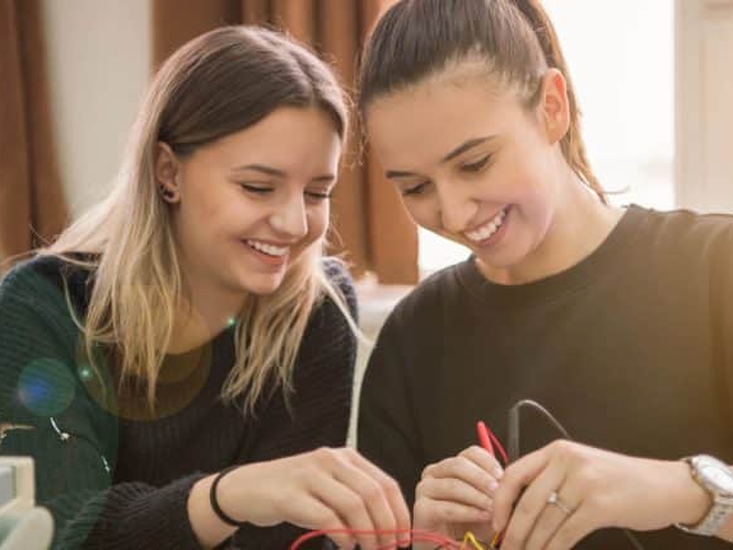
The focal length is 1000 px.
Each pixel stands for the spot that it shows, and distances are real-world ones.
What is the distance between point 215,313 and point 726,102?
3.87 feet

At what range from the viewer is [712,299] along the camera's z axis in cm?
111

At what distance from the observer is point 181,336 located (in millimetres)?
1446

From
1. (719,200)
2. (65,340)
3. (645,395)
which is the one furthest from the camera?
(719,200)

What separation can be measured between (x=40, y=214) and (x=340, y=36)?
0.81 m

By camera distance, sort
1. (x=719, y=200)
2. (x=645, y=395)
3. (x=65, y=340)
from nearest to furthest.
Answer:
1. (x=645, y=395)
2. (x=65, y=340)
3. (x=719, y=200)

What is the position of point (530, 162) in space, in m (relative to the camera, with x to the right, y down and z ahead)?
(0.18, -0.12, 1.08)

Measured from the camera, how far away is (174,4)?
6.93 ft

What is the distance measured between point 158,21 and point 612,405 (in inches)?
55.9

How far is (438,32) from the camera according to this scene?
110 cm

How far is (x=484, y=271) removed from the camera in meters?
1.26

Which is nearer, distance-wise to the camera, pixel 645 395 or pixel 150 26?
pixel 645 395

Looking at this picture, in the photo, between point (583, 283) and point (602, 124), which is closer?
point (583, 283)

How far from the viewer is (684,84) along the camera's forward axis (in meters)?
2.04

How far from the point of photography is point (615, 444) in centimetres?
110

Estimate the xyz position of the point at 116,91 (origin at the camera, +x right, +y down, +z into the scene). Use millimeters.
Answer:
(-574, -422, 2299)

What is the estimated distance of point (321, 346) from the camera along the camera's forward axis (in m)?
1.44

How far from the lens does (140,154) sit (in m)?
1.37

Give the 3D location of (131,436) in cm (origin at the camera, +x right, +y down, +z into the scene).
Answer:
(-32, 22, 136)

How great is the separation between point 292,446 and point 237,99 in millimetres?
477

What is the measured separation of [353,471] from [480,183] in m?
0.34

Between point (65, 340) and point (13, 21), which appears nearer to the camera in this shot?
point (65, 340)

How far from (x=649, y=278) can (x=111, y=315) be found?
28.0 inches
